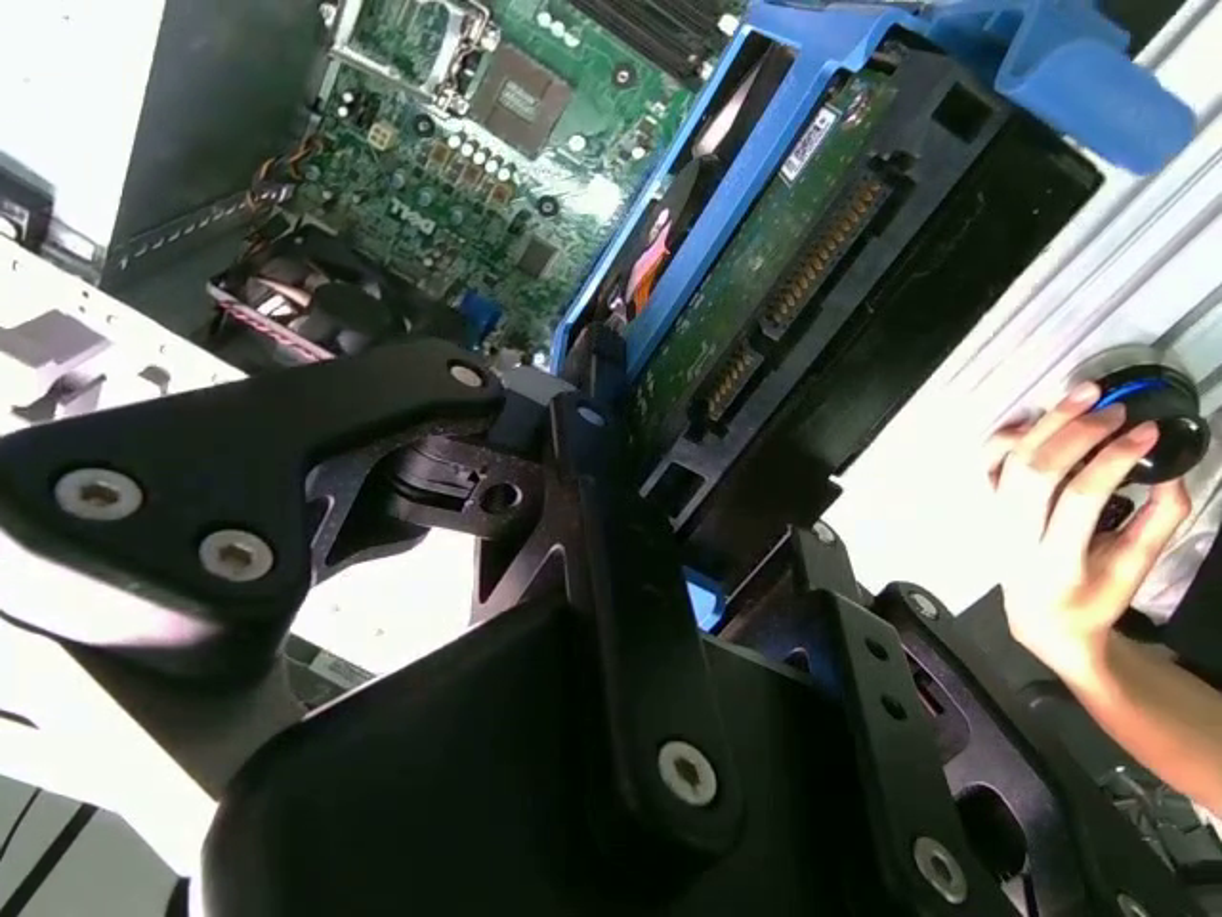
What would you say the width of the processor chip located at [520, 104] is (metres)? 0.041
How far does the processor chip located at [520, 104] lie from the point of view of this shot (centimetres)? 37.6
